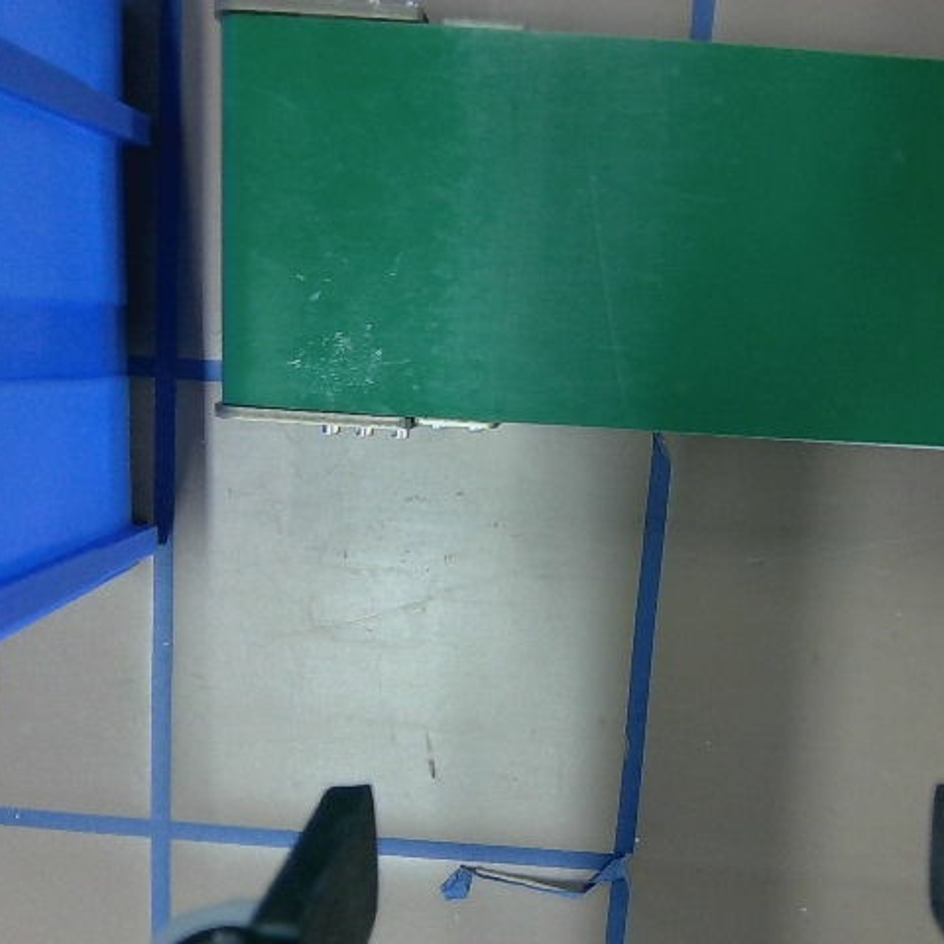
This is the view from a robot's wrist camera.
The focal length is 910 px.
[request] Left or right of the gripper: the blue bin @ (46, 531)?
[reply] left
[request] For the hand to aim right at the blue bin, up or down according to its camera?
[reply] up
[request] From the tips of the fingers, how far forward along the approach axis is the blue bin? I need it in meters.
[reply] ~0.207m
